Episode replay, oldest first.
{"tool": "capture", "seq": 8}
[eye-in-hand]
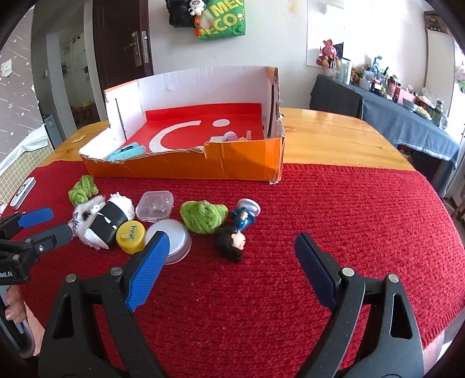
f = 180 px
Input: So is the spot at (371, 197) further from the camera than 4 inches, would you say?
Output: Yep
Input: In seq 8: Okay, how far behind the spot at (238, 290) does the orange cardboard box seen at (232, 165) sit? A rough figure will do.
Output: 3 inches
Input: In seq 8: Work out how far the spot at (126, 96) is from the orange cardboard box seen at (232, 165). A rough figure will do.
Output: 11 inches
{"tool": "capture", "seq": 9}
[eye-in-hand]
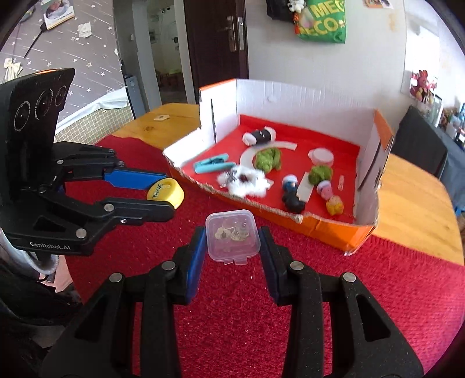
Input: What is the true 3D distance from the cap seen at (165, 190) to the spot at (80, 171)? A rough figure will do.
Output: 3 inches
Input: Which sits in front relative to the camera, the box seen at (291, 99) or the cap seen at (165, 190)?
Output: The cap
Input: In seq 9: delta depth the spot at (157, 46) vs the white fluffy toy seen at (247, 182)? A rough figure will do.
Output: 134 inches
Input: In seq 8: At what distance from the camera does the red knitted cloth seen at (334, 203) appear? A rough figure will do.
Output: 7 inches
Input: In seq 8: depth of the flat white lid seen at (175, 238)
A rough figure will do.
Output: 5 inches
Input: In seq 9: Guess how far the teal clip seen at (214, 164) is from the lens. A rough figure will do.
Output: 10 inches
